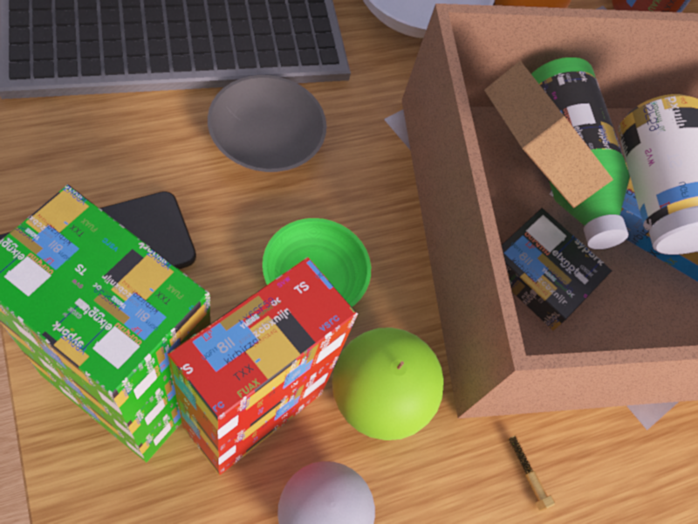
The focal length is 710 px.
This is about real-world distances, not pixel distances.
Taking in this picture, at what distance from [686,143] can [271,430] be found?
36.3cm

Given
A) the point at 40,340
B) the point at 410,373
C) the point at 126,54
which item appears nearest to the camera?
the point at 40,340

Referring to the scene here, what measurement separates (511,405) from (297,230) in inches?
8.33

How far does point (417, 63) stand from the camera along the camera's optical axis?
24.19 inches

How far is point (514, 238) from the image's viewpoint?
586mm

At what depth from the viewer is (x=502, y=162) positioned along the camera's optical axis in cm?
65.1

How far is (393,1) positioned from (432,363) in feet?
1.32

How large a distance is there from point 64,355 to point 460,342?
0.948 ft

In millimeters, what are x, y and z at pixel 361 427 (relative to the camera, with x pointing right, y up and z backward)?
(9, -112, -484)

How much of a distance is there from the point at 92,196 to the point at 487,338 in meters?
0.33

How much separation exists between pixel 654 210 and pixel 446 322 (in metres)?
0.17

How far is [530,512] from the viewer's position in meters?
0.52

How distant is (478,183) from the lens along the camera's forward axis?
49.2cm

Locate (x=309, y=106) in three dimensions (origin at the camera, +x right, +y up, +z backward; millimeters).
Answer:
(-35, 137, -629)

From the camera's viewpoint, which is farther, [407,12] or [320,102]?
[407,12]

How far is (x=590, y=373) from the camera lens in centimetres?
46.1

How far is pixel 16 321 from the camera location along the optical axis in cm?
36.3

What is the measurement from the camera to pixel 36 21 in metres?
0.62

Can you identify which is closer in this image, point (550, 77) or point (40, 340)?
point (40, 340)

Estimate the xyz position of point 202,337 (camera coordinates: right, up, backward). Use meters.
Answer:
(-0.075, -0.039, -0.368)

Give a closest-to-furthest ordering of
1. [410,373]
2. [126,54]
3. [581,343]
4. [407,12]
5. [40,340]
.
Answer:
[40,340], [410,373], [581,343], [126,54], [407,12]

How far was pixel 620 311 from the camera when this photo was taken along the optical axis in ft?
1.97
